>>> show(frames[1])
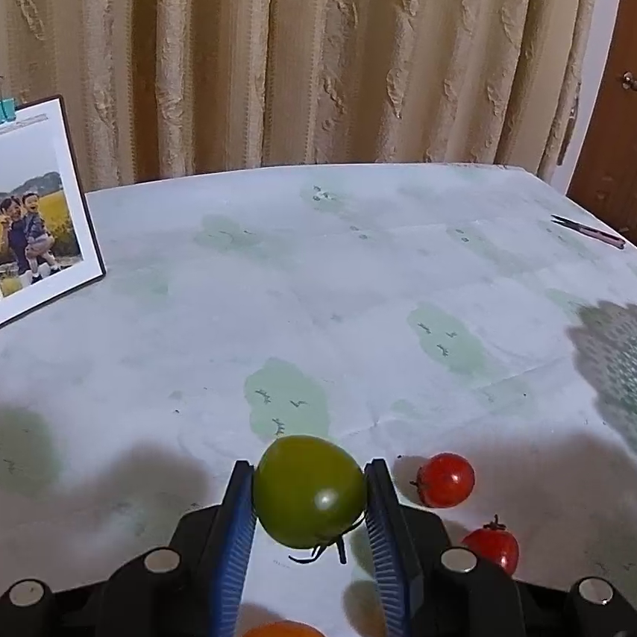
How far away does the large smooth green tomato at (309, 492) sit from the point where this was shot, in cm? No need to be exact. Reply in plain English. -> From the viewpoint of this photo, the large smooth green tomato at (309, 492) is 11 cm away.
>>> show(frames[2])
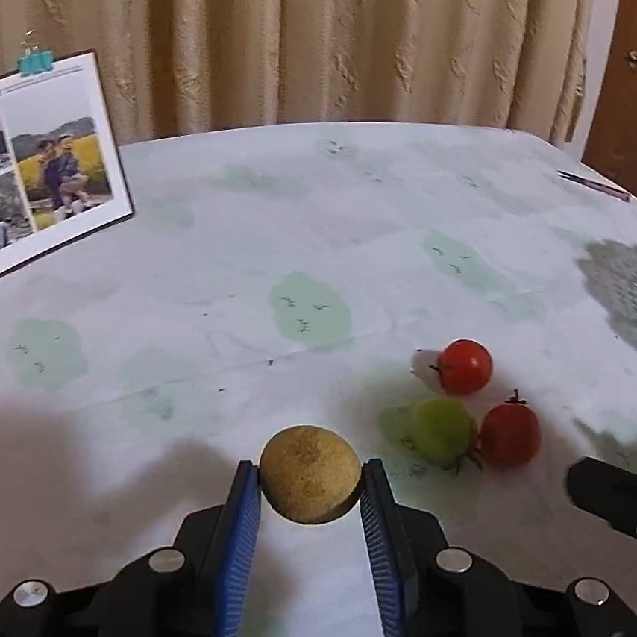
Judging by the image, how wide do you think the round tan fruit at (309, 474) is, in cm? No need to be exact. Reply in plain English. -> Measured across, the round tan fruit at (309, 474) comes to 3 cm.
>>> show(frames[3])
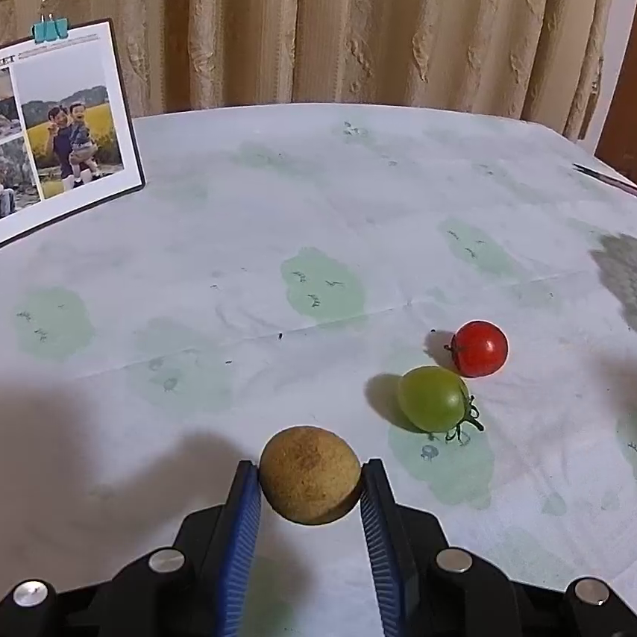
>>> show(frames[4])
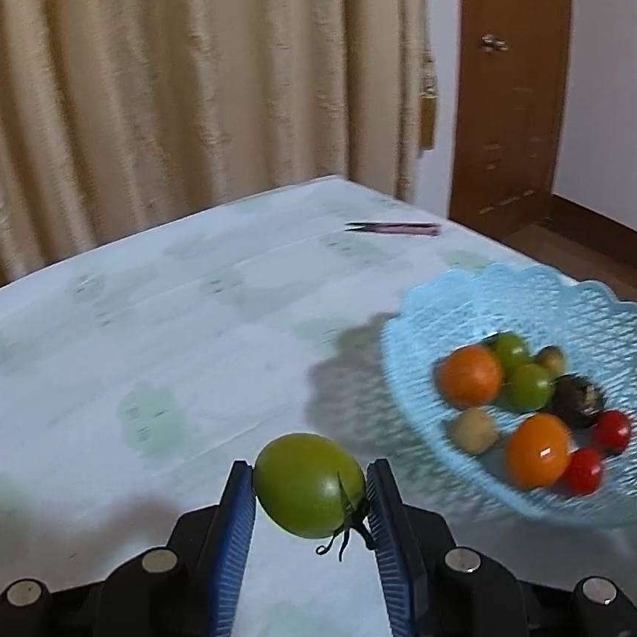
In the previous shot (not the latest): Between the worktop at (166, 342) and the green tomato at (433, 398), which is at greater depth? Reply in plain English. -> Of the worktop at (166, 342) and the green tomato at (433, 398), the more distant from the viewpoint is the worktop.
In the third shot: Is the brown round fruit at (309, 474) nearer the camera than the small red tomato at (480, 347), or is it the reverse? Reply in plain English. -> Of the brown round fruit at (309, 474) and the small red tomato at (480, 347), nearest the camera position is the brown round fruit.
